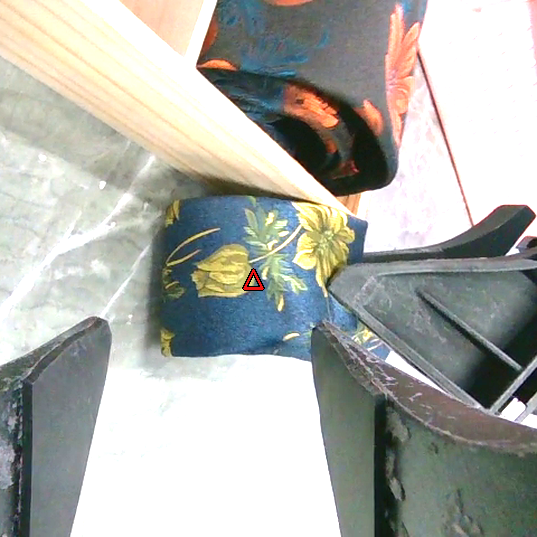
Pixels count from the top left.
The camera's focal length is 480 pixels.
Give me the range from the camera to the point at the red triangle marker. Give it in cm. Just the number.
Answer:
16.8
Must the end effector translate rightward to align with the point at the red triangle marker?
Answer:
yes
